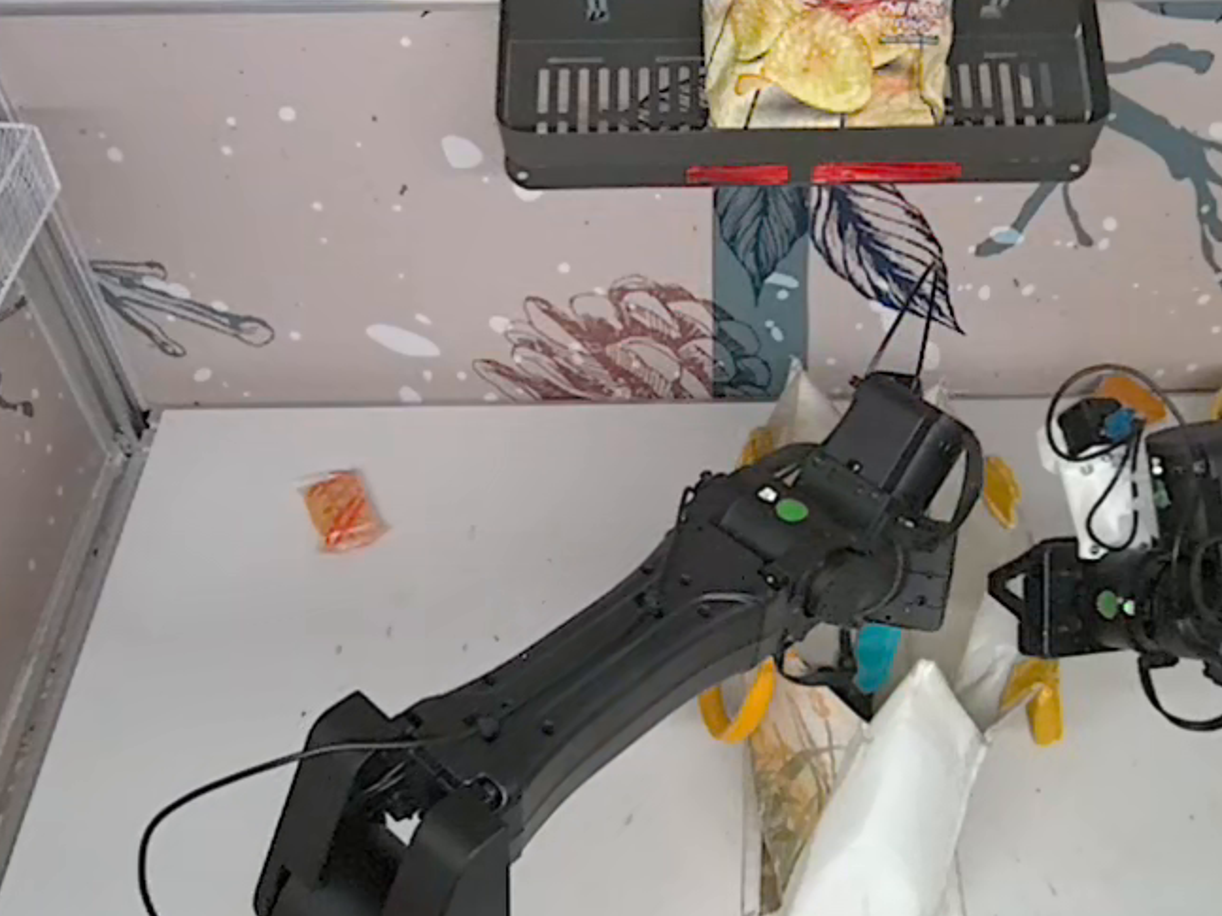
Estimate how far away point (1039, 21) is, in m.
0.945
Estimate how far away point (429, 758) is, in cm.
53.2
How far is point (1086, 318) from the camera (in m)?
1.227
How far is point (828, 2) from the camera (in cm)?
87.1
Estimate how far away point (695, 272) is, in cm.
119.3
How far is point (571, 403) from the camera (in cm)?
126.4
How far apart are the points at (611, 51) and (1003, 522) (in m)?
0.424
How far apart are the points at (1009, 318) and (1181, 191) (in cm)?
17.5
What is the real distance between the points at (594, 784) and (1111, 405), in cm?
39.4
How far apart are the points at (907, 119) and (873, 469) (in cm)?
31.8
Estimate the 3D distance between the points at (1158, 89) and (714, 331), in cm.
41.6
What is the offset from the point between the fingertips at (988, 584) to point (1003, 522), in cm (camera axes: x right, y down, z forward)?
1.1, -4.0, 0.7
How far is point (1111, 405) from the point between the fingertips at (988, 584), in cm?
14.9
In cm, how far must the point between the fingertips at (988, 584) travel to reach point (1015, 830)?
19.9
